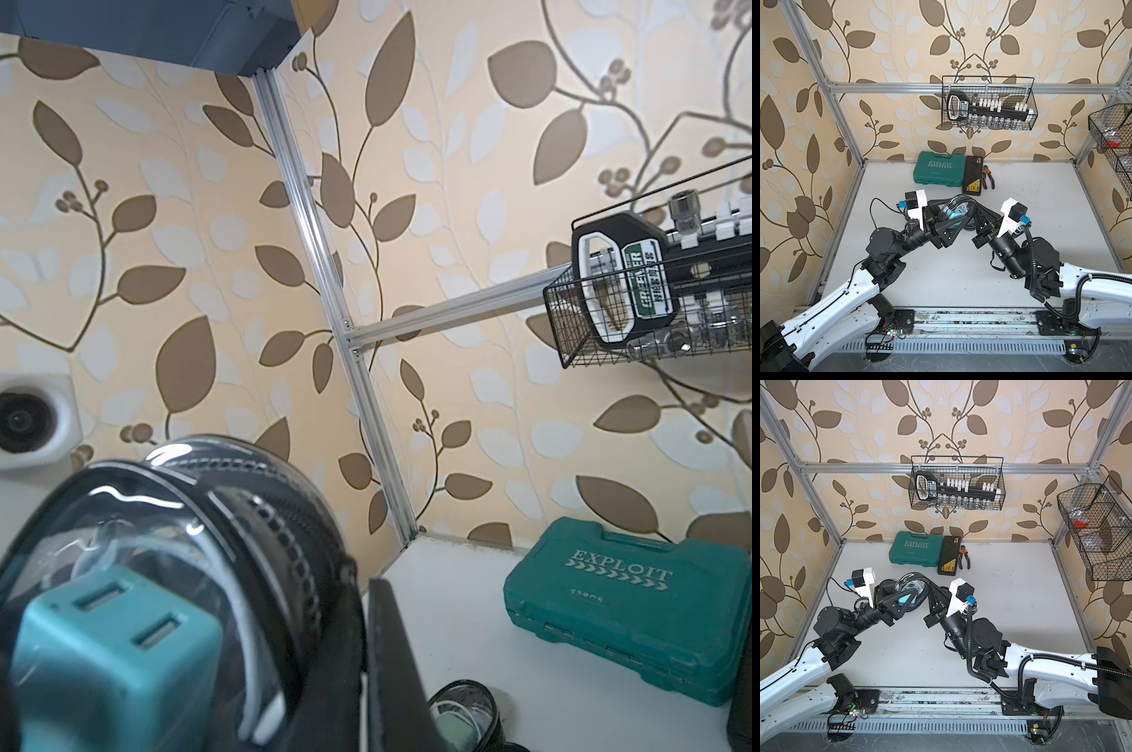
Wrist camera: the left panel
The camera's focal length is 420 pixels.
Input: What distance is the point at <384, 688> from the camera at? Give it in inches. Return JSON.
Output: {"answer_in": 3}
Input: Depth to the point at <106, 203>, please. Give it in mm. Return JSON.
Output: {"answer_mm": 607}
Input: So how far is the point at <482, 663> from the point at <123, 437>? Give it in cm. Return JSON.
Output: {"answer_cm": 57}
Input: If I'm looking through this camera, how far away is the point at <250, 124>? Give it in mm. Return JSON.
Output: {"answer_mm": 822}
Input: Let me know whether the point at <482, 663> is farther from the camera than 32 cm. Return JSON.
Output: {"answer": true}
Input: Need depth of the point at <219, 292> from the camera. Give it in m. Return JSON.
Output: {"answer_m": 0.72}
